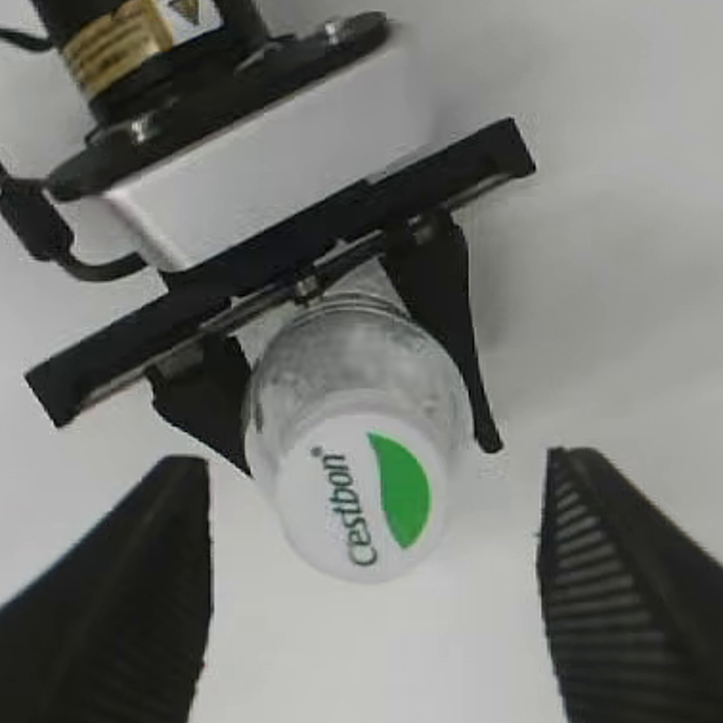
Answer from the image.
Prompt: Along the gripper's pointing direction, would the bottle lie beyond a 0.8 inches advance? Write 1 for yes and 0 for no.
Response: 1

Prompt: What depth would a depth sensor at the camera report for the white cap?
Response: I'd estimate 6 inches.

